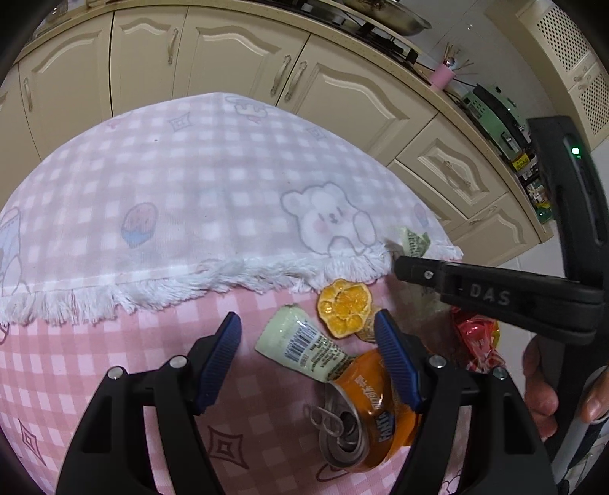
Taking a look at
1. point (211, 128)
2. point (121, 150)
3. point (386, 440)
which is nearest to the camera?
point (386, 440)

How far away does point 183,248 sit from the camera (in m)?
0.130

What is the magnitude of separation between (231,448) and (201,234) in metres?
0.132

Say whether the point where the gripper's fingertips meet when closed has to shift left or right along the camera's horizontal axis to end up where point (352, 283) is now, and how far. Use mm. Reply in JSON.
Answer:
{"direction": "right", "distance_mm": 33}

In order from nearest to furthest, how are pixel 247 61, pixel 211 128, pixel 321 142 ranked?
1. pixel 211 128
2. pixel 321 142
3. pixel 247 61

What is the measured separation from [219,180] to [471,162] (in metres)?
0.756

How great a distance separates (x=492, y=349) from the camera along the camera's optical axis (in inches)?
6.63

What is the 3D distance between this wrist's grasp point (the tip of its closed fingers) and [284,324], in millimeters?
16

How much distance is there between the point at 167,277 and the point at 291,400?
10.2 centimetres

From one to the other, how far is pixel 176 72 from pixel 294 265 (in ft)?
2.767

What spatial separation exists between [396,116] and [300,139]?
501 mm

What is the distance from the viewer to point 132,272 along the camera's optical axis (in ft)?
0.361

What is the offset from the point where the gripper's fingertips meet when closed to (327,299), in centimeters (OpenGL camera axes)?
(1.4, 0.5, -2.2)

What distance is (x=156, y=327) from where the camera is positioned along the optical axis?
10.6 centimetres

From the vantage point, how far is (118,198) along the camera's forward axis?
121 mm

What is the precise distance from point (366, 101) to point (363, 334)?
628 millimetres

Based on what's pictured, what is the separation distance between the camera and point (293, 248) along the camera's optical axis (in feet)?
0.532

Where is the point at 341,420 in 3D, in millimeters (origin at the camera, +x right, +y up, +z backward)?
(18, -84, -98)

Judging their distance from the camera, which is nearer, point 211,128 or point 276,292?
point 276,292

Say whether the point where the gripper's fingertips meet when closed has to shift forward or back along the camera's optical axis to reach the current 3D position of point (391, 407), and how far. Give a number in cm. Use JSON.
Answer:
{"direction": "back", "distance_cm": 4.5}

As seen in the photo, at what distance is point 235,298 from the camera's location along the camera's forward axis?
5.24 inches

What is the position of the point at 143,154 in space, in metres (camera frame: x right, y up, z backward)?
(-0.129, 0.080, -0.141)

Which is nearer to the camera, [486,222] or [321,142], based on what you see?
[321,142]

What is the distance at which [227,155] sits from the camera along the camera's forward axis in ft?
0.568

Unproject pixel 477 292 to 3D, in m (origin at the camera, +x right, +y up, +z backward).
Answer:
(0.077, -0.017, -0.084)

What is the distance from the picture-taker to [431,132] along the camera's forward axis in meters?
0.547

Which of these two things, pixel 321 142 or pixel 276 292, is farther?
pixel 321 142
